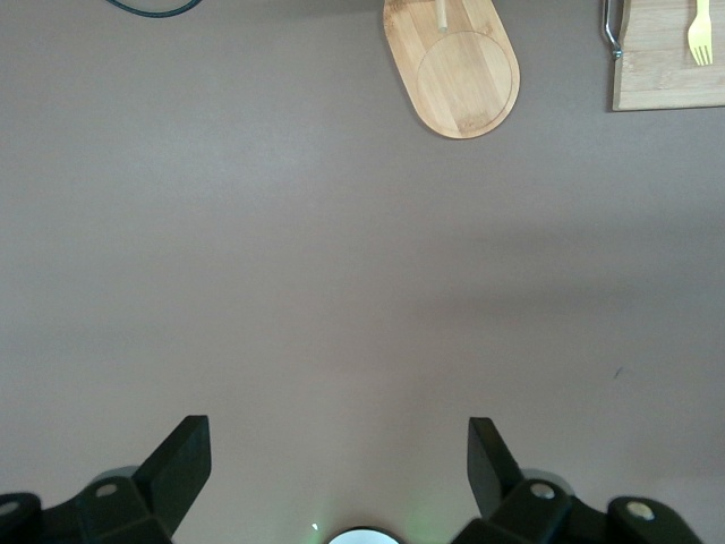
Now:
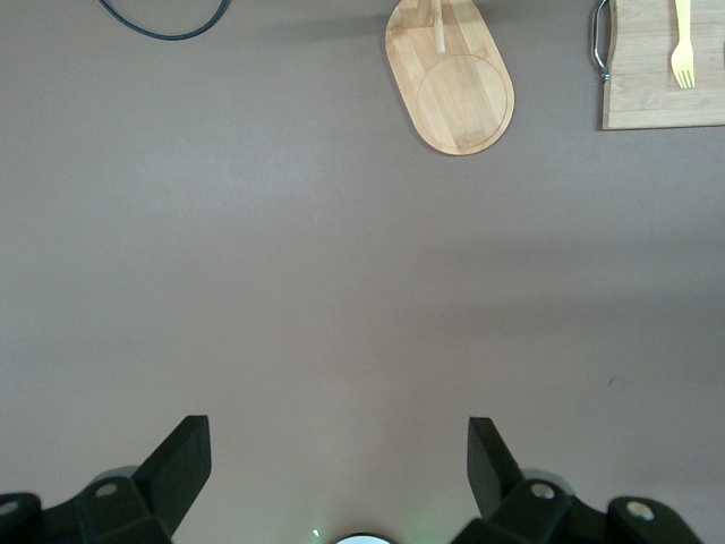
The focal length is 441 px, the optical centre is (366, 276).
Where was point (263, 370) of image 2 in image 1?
[259, 363]
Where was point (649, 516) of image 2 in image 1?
on the gripper
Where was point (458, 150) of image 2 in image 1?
[460, 133]
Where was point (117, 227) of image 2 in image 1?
[105, 216]
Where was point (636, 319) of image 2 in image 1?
[644, 309]
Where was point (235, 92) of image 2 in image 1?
[225, 73]
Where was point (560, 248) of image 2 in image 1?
[566, 236]
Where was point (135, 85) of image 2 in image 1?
[120, 66]
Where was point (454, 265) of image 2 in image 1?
[456, 254]
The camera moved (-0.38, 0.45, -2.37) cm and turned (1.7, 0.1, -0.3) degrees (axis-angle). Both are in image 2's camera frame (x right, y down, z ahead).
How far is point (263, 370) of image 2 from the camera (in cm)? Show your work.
Same point in image 1: (259, 363)
Lens distortion: small
Corrected for the turn = (259, 363) rotated by (-1.7, -0.1, 0.3) degrees = (257, 376)
Parallax in x = 257 − 263 = -6 px, too small to triangulate
Depth ≈ 66.7 cm
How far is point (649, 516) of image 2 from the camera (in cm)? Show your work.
Same point in image 1: it moves with the camera, so can't triangulate
Depth ≈ 9.3 cm
